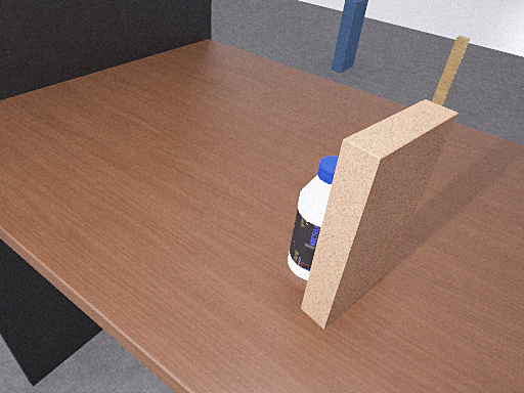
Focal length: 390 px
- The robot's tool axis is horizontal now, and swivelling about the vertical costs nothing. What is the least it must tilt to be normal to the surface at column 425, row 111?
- About 90 degrees
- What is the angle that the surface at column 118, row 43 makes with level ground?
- About 90 degrees
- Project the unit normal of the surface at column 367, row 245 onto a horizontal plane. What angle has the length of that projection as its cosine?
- About 0 degrees
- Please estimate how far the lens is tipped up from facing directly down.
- About 51 degrees
